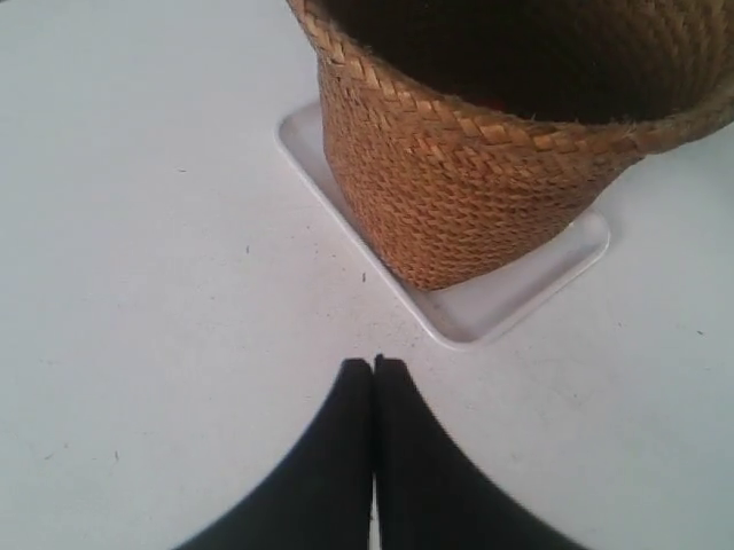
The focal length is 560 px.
Looking at the white tray @ (x=505, y=298) and the straw basket @ (x=459, y=195), the one further back is the white tray.
Seen from the camera, pixel (x=526, y=89) lies at a depth of 0.476 m.
Of pixel (x=154, y=520) and pixel (x=518, y=361), the shallower in depth is pixel (x=154, y=520).
The range from the camera to pixel (x=54, y=291) is 0.417 m.
Seen from the camera, pixel (x=525, y=273) lies at a depth of 0.465 m.
Pixel (x=357, y=222) sits 0.464 m from the camera.
Measured point to point, pixel (x=357, y=222) and the white tray @ (x=505, y=298) are 0.134 m apart.
